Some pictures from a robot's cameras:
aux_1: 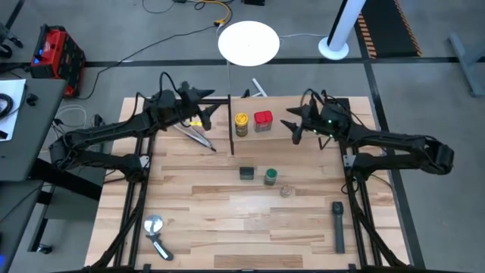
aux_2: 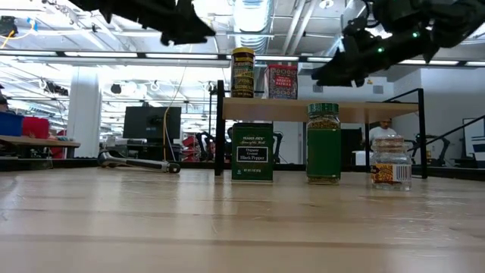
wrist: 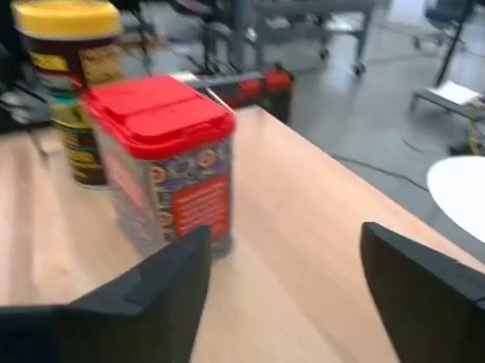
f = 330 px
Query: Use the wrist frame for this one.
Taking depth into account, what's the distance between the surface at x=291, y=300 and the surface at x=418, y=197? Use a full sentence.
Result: The distance from the surface at x=291, y=300 to the surface at x=418, y=197 is 194 centimetres.
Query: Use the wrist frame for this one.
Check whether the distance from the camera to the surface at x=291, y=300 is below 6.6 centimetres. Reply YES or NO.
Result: NO
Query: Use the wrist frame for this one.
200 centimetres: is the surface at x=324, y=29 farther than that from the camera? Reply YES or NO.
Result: YES
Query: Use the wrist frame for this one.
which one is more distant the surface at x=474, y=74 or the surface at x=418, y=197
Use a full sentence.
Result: From the camera's viewpoint, the farther of the surface at x=474, y=74 and the surface at x=418, y=197 is the surface at x=474, y=74.
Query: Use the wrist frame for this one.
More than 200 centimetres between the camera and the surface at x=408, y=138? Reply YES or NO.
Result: YES
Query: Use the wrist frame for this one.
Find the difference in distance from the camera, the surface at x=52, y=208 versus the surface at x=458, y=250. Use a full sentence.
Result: Depth-wise, the surface at x=52, y=208 exceeds the surface at x=458, y=250 by 24 centimetres.
